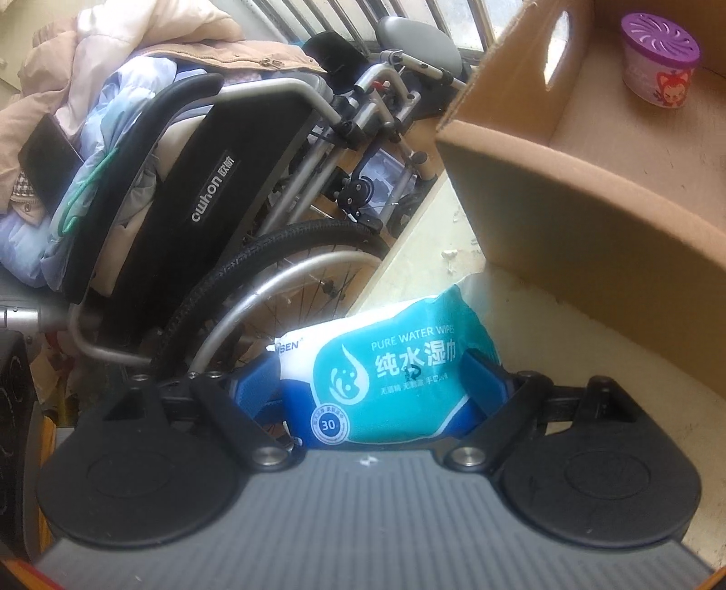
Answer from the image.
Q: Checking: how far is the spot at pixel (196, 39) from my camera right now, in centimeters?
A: Around 39.6 cm.
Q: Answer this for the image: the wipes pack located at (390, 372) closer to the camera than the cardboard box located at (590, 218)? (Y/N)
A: N
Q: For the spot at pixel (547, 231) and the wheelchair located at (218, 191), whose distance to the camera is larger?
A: The wheelchair located at (218, 191) is more distant.
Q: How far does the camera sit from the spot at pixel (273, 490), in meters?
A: About 0.050 m.
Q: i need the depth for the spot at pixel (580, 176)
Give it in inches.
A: Looks like 3.2 in.
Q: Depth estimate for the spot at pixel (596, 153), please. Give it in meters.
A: The depth is 0.185 m.
